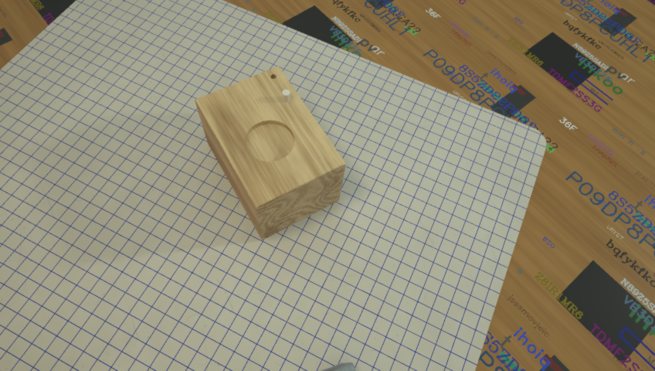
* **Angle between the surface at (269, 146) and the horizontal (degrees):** 0 degrees
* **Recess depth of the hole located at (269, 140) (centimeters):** 0.5 cm
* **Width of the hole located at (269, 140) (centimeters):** 3.5 cm
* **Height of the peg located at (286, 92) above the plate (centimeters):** 0.8 cm
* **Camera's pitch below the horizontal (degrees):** 62 degrees
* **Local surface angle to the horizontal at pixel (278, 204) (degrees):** 90 degrees
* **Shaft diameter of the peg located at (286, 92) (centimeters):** 0.6 cm
